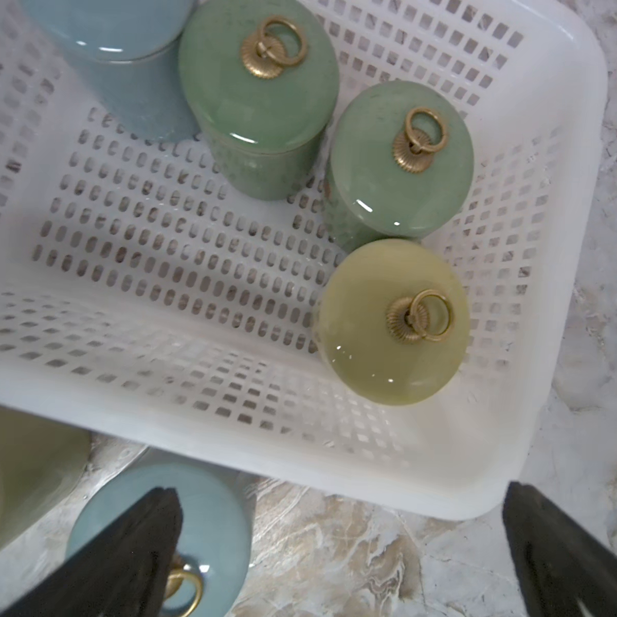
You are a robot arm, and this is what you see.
For the green canister located at 256,50, the stationary target, which direction must the white perforated basket located at 78,284 be moved horizontally in the image? -> right
Hey, in this wrist-cam shot, is the green canister located at 256,50 down or up from the white perforated basket located at 78,284? -> up
With a forward move of 9cm, do the fingertips end up beyond where they'd be level with the green canister located at 256,50? Reply YES or NO. -> NO
